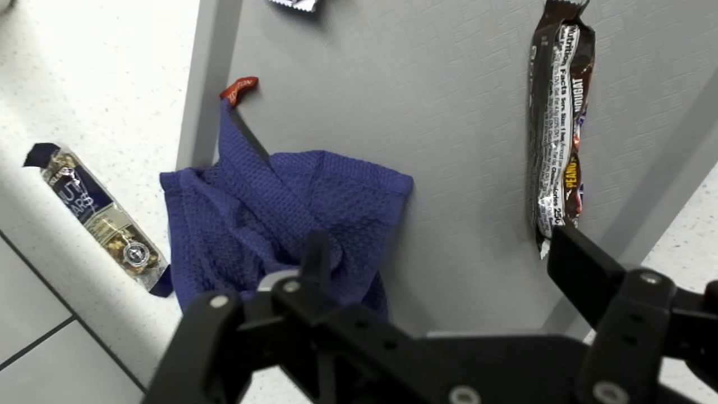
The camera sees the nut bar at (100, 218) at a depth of 33.8 centimeters.
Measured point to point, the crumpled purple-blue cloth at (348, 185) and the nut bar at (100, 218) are 22.0 centimeters apart.
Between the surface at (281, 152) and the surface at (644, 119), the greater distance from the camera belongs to the surface at (281, 152).
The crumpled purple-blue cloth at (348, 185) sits 26.9 centimeters from the camera.
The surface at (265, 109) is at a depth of 28.3 centimeters.
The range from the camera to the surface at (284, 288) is 11.2 centimeters.
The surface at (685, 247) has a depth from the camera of 24.7 centimeters.
